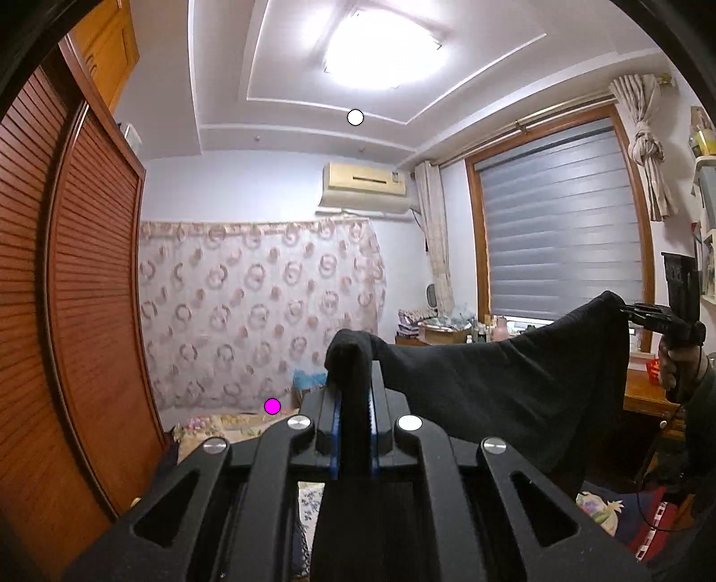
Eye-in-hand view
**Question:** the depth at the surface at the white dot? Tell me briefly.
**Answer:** The depth is 5.8ft.

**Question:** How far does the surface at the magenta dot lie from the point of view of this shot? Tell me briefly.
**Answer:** The surface at the magenta dot sits about 7.1ft away.

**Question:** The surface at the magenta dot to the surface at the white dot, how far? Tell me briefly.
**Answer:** Straight line: 8.0ft.

